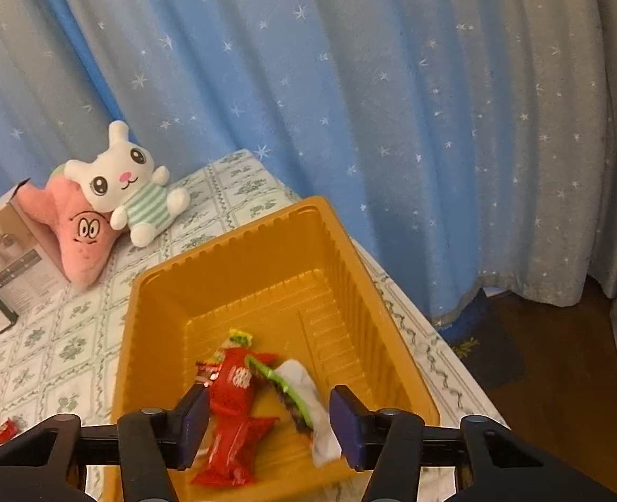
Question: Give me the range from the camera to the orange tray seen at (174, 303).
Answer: 39.5 centimeters.

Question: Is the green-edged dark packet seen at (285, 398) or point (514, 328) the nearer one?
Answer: The green-edged dark packet seen at (285, 398).

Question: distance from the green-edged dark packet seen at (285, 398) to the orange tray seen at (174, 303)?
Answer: 18.9 centimeters.

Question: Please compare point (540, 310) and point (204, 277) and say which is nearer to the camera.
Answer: Point (204, 277).

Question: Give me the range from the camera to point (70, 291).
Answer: 56.1 centimeters.

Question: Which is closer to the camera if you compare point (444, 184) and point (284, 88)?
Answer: Point (284, 88).

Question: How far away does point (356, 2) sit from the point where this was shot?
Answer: 63.8 centimeters.

